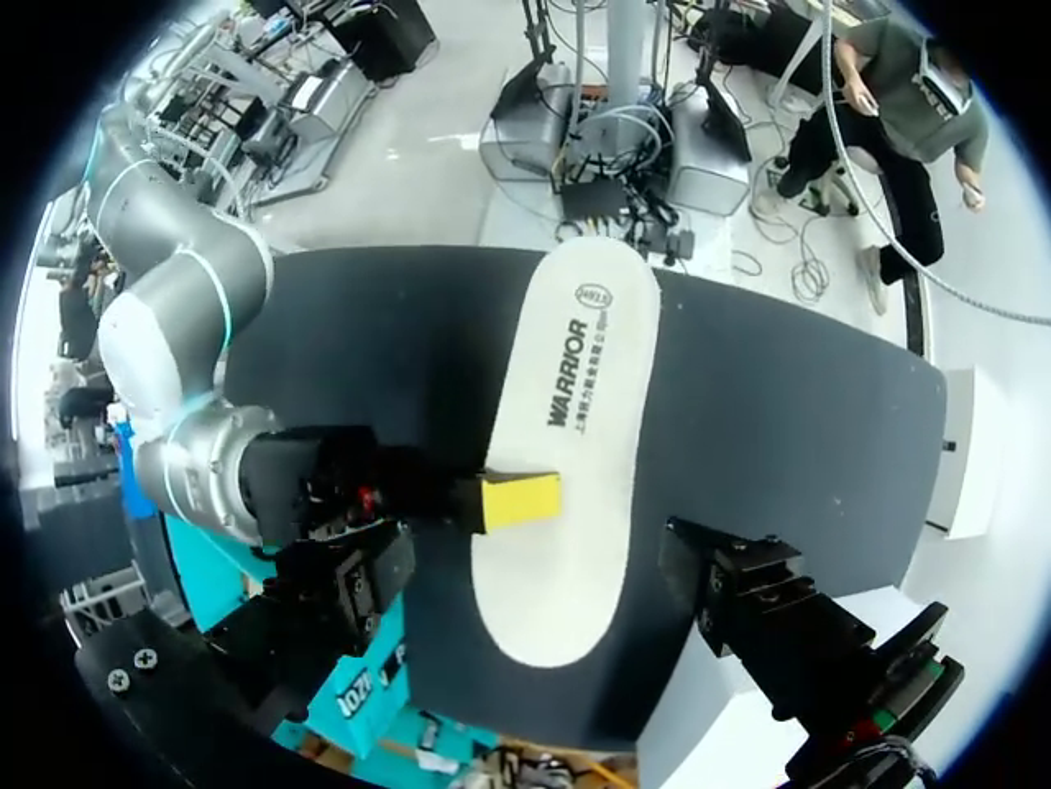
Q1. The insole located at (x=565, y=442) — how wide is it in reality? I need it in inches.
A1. 2.7 in

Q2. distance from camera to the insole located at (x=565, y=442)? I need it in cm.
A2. 16.4 cm

